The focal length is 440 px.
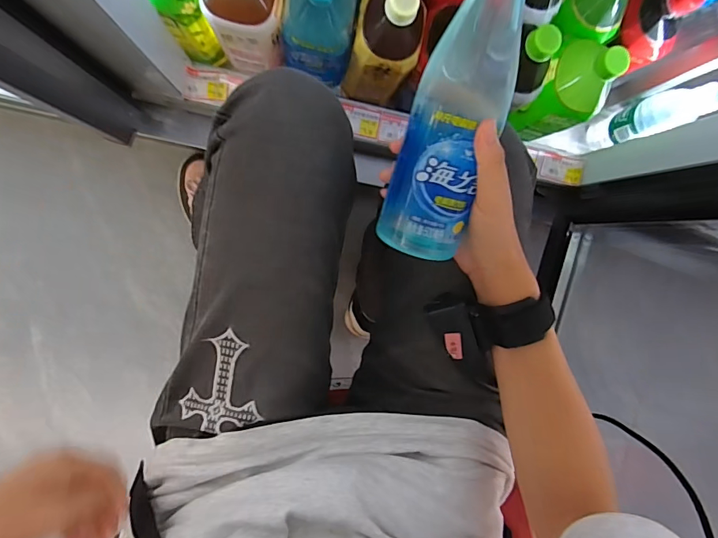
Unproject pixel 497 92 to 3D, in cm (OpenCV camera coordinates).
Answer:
(9.2, -11.6, 29.0)

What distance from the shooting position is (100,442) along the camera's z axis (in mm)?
771

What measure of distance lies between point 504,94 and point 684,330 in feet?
3.123

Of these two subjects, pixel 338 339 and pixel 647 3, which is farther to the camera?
pixel 338 339

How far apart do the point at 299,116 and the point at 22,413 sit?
797 mm

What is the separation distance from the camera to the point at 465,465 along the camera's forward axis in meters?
0.368

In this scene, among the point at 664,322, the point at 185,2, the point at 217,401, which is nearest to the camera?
the point at 217,401

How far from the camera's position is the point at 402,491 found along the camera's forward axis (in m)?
0.332

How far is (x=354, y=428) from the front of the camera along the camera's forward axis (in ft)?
1.265

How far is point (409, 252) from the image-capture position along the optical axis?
340 mm

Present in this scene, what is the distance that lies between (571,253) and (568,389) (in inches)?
15.93

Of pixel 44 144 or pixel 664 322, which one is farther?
pixel 664 322

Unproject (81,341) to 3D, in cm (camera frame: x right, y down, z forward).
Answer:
(-47.8, 12.7, 77.0)

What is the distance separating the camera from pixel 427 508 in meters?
0.334

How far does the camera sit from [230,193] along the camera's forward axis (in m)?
0.346

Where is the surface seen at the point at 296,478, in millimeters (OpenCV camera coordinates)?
(-46, 157, 329)

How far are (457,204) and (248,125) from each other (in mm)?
168

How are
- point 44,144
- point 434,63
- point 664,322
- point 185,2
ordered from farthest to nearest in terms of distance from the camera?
point 664,322
point 44,144
point 185,2
point 434,63

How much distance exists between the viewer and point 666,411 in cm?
113.5

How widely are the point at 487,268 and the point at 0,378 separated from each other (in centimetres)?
86.9

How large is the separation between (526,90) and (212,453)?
50.0 centimetres

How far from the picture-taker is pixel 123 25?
1.335 feet

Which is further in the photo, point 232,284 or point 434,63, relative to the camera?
point 232,284
